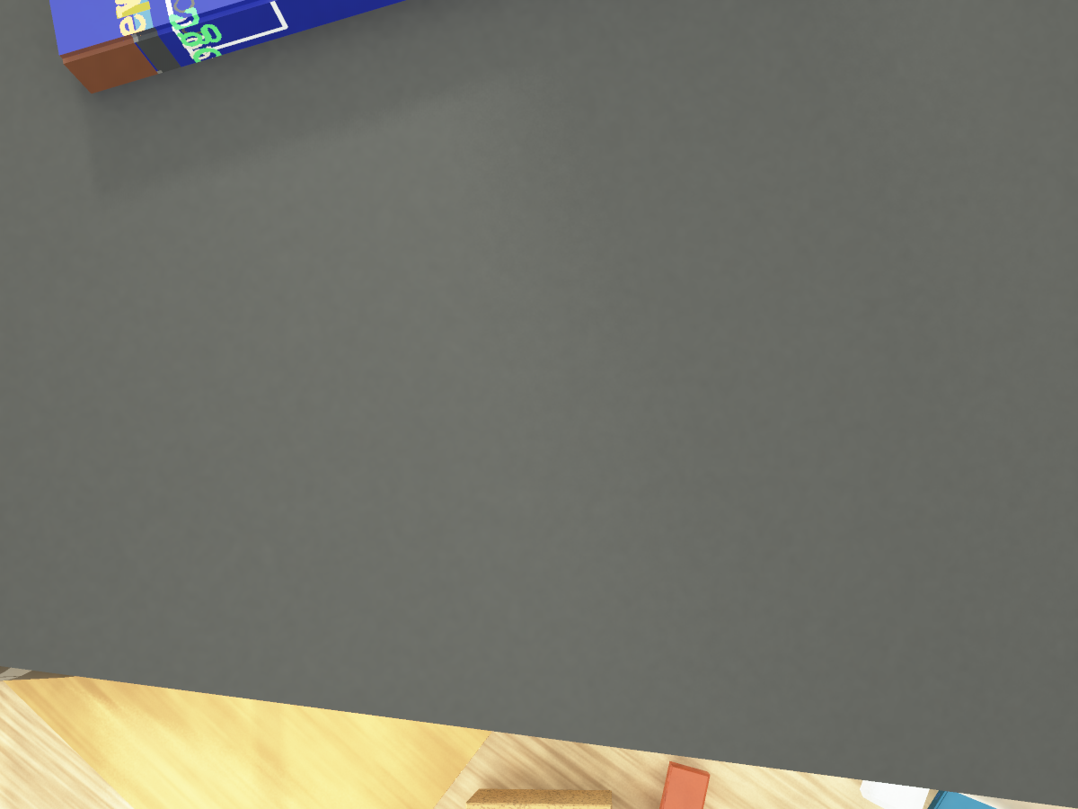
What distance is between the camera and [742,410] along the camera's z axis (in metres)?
0.150

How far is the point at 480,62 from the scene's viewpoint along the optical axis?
0.169m

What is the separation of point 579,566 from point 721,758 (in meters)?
0.034

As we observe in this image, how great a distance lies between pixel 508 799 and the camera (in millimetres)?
482

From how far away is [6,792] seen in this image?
0.537 m

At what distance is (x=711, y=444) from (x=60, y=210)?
118 millimetres

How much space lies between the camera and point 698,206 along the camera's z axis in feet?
0.523

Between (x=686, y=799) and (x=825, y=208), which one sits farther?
(x=686, y=799)

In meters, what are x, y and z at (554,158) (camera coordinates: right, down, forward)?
(0.003, -0.041, 0.163)

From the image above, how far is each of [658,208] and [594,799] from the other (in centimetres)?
39.6

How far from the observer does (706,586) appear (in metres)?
0.144

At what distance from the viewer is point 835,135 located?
161 millimetres

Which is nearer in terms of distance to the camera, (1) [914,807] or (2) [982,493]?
(2) [982,493]

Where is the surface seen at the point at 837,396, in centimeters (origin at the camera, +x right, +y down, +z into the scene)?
(4.6, -0.1, 15.0)

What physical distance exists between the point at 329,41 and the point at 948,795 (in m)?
0.484

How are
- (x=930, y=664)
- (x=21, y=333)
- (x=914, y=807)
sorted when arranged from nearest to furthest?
1. (x=930, y=664)
2. (x=21, y=333)
3. (x=914, y=807)

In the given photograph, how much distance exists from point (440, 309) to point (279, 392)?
29 millimetres

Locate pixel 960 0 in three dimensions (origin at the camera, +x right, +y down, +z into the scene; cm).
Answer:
(7.2, -6.9, 16.5)

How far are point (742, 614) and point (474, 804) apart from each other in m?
0.371

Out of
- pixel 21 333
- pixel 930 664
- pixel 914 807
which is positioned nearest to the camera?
pixel 930 664

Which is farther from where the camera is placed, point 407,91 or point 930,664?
point 407,91

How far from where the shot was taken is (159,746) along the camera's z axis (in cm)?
53.5

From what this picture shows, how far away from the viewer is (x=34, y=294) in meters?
0.164
